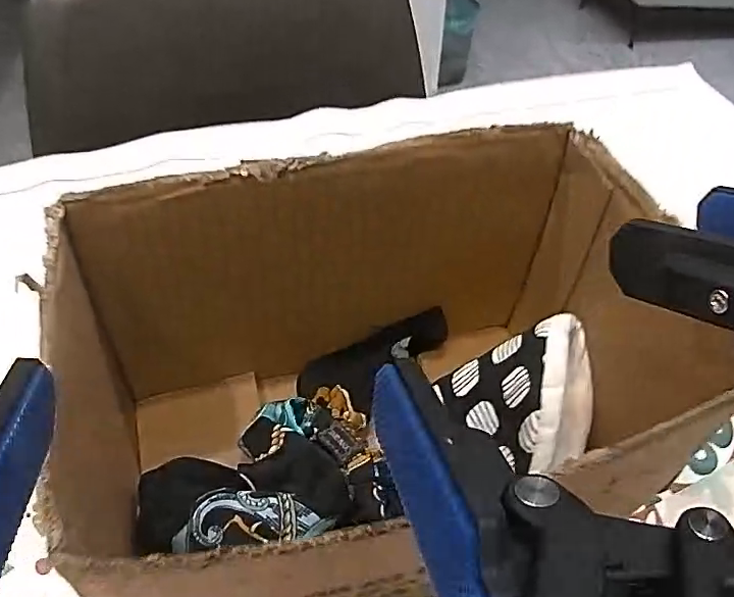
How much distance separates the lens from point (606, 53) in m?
2.102

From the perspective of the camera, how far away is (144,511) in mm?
240

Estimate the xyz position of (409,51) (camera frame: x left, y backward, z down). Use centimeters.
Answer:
(-4.8, -56.9, -23.2)

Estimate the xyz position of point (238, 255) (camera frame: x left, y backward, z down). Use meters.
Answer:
(0.054, -0.260, -0.018)

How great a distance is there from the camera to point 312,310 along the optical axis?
303mm

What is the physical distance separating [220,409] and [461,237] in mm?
150

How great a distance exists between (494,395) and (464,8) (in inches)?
65.66

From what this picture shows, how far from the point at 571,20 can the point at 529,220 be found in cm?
234.3

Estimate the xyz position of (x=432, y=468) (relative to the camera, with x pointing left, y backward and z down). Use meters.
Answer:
(-0.011, -0.096, 0.027)

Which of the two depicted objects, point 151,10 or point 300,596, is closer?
point 300,596

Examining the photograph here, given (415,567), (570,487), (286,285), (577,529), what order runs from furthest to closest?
(286,285), (415,567), (570,487), (577,529)

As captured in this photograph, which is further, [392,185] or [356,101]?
[356,101]

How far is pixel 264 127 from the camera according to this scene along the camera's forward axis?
49.5cm

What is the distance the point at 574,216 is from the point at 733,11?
2.712 m

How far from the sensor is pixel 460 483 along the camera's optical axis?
90mm

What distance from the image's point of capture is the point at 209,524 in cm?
22.3

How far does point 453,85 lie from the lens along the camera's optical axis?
1.866 meters

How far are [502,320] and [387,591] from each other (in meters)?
0.189

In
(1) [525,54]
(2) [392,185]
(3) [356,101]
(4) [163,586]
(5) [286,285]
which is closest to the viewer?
(4) [163,586]

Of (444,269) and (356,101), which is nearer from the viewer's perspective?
(444,269)

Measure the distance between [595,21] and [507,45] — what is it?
543mm

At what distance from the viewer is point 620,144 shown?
514 millimetres

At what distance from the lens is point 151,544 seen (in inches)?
9.07
